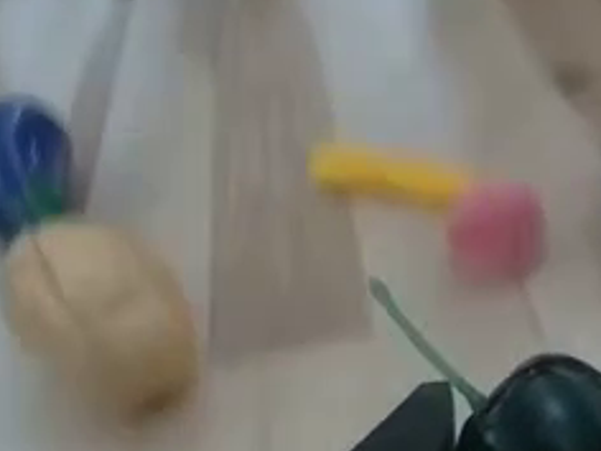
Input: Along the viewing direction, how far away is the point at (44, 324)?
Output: 21.3 centimeters
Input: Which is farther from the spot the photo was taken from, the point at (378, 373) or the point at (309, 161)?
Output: the point at (309, 161)
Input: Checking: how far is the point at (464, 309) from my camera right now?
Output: 22.9 centimeters
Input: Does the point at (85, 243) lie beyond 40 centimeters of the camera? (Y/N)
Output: N
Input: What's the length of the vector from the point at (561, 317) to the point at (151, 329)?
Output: 10.6 centimeters
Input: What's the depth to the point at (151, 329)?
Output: 20.9 centimeters
